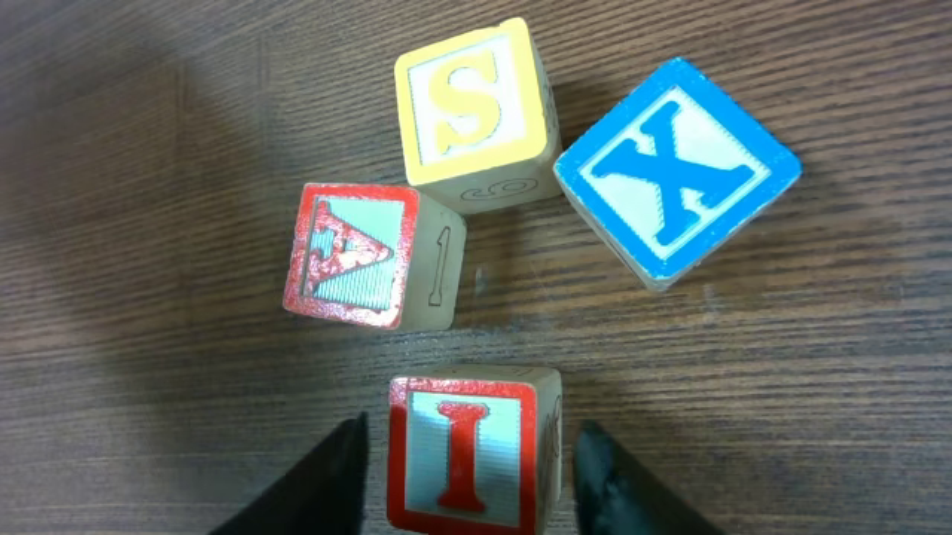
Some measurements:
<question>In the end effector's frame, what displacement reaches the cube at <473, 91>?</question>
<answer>Right by 0 mm / up by 63 mm / forward by 31 mm</answer>
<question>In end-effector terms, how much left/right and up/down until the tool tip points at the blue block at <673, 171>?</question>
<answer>Right by 35 mm / up by 52 mm</answer>
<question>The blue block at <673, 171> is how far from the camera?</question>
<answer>83 mm</answer>
